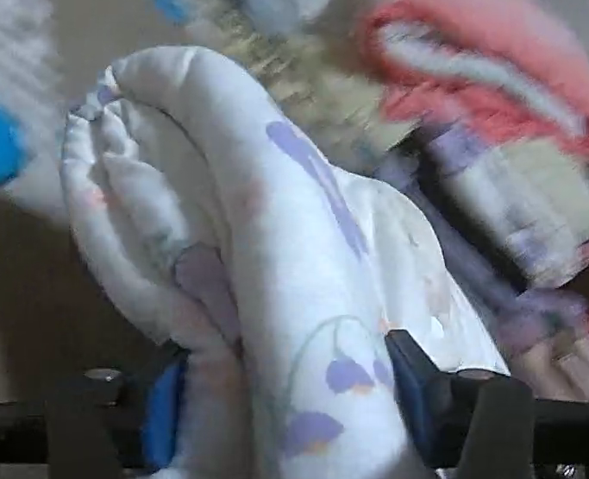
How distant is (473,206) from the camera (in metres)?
0.721

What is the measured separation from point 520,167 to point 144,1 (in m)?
0.756

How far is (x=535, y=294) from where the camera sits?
0.771 m

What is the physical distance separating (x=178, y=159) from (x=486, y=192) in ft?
2.045

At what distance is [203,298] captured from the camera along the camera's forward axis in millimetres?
142

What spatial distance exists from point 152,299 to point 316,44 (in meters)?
1.164

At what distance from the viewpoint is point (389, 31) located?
1.086m

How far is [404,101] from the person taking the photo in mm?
1116

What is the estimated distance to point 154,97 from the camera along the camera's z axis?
15.8cm

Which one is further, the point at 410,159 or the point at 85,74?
the point at 410,159

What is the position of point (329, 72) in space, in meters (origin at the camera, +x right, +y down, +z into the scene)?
(0.066, -0.311, 1.179)

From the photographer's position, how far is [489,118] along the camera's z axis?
1131 millimetres

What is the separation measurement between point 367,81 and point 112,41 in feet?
2.432

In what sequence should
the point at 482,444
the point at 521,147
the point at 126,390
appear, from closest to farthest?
the point at 482,444 < the point at 126,390 < the point at 521,147

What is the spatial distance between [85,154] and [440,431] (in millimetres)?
114

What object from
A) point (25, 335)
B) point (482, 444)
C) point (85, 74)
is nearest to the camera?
point (482, 444)

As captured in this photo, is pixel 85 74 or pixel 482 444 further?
pixel 85 74

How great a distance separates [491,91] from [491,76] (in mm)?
28

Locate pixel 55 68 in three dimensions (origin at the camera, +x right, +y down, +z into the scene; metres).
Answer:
(-0.144, -0.102, 0.360)

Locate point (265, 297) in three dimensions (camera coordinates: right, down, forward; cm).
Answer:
(-0.6, 1.1, 12.3)

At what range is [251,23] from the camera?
111.5 cm

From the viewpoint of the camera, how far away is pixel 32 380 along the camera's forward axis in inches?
7.54
